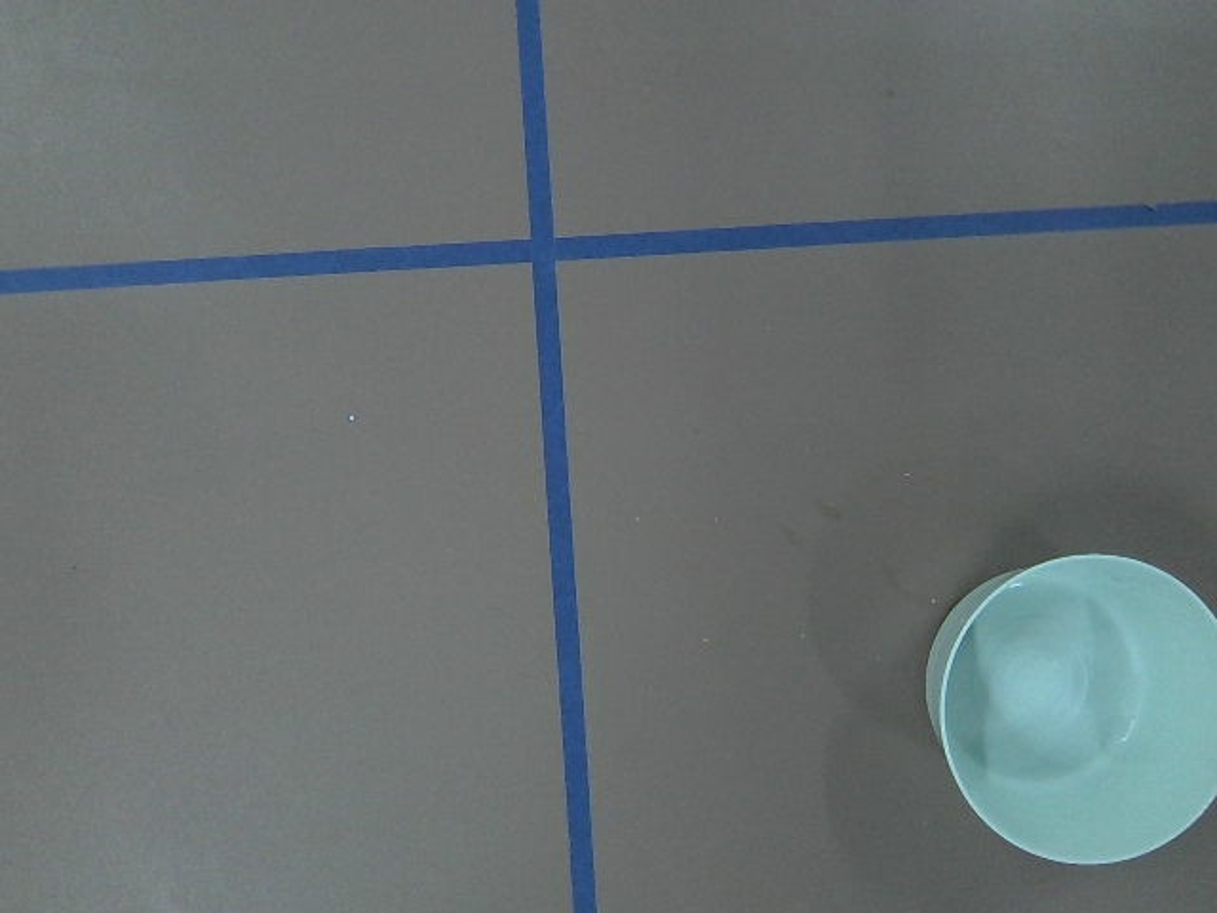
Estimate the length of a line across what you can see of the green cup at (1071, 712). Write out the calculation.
Actual size ≈ 12.3 cm
Edge pixels: (1071, 558), (1071, 862)
Apparent size = 862 − 558 = 304 px
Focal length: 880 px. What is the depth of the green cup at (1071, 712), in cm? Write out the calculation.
Distance = focal length × actual size / apparent size = 880 × 12.3 / 304 = 35.6 cm
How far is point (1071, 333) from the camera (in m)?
0.399
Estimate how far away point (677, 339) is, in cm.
39.3
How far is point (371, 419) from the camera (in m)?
0.389
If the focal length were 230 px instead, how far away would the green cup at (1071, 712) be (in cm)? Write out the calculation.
Distance = focal length × actual size / apparent size = 230 × 12.3 / 304 = 9.3 cm
